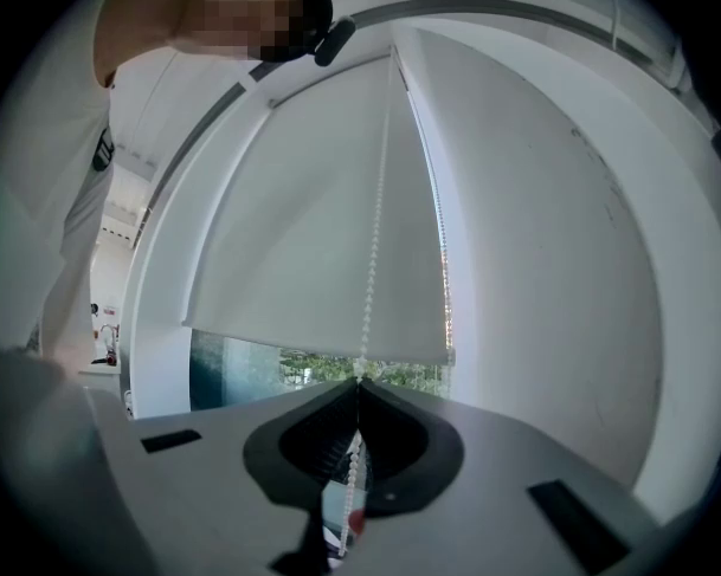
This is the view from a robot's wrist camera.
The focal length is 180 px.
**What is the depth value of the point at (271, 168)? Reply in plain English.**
It's about 45 centimeters away.

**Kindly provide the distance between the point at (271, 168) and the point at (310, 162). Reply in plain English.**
Around 16 centimeters.

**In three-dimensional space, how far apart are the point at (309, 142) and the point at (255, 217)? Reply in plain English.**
roughly 26 centimeters

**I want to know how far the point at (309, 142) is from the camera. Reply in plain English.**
42 centimeters or so.

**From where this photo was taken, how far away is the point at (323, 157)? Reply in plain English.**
The point at (323, 157) sits about 38 centimeters away.

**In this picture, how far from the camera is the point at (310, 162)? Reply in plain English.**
It's about 39 centimeters away.

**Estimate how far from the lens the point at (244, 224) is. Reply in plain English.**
I'd say 42 centimeters.

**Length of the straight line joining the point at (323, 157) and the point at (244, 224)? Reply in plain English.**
27 centimeters or so.

